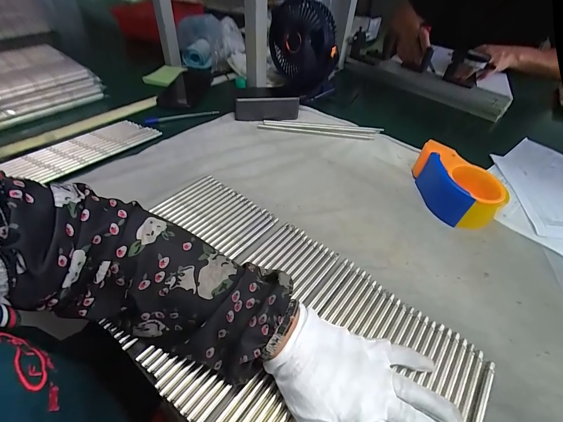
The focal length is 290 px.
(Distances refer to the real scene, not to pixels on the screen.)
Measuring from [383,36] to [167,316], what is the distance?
1.210 metres

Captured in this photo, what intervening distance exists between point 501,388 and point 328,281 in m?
0.186

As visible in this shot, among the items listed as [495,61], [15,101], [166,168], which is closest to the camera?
[166,168]

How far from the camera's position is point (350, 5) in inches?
29.39

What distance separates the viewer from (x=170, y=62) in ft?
2.741

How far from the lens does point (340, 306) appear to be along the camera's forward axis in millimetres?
321

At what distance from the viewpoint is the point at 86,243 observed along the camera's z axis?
214 mm

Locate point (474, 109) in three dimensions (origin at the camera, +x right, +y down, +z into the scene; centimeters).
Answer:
(47.3, -24.8, 72.4)

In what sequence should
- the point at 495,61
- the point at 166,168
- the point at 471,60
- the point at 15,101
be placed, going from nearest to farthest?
the point at 166,168
the point at 15,101
the point at 471,60
the point at 495,61

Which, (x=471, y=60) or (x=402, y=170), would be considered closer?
(x=402, y=170)

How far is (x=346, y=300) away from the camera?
1.074ft

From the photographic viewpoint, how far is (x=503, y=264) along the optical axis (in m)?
0.380

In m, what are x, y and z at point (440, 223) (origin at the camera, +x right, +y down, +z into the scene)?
(0.235, 0.018, 0.435)

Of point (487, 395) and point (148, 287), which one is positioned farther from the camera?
point (487, 395)

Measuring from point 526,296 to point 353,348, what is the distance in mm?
245

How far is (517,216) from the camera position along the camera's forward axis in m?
0.449

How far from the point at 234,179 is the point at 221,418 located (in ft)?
1.055

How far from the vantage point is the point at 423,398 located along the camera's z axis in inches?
9.86

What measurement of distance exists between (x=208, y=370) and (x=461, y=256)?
1.108 feet

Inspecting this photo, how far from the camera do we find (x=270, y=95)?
1.956 feet

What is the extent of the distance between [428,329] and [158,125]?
21.93 inches

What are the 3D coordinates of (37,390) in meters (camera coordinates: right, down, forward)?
(-0.149, 0.110, 0.180)

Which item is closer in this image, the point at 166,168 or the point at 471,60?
the point at 166,168
